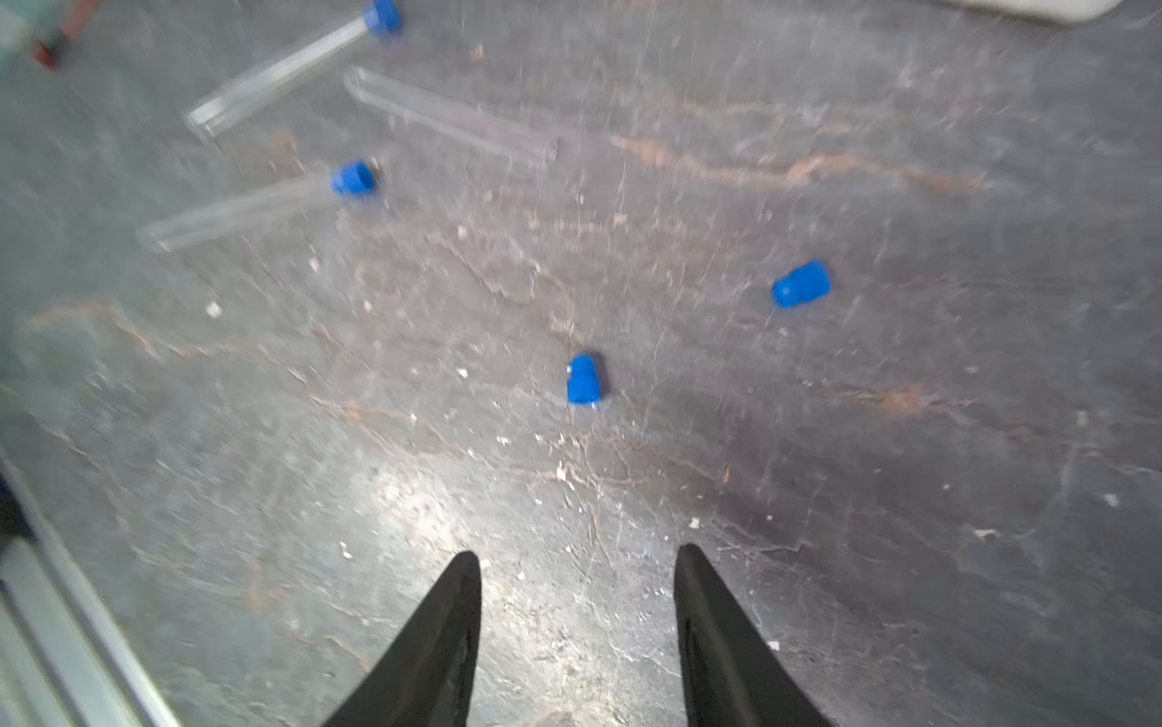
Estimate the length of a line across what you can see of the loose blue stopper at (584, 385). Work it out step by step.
Physical size ≈ 2.3 cm
Edge pixels: (584, 353), (584, 404)
Apparent size = 404 - 353 = 51 px
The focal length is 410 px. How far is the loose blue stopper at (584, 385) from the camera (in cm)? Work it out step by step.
Depth = focal length * physical size / apparent size = 410 * 2.3 / 51 = 18.5 cm
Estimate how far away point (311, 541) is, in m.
0.215
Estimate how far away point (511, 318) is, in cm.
22.0
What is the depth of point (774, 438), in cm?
18.6
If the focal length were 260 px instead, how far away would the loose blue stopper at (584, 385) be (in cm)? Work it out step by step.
Depth = focal length * physical size / apparent size = 260 * 2.3 / 51 = 11.7 cm
